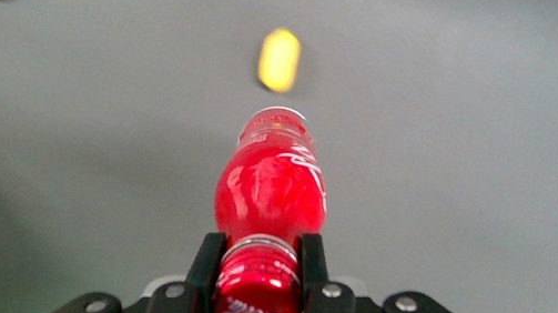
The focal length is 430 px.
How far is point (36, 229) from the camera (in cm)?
69.1
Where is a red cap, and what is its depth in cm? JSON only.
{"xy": [259, 289], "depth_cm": 11.7}
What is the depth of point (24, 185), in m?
0.68
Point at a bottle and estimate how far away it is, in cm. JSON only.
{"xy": [271, 197], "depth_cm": 16.2}
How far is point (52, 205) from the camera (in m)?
0.69
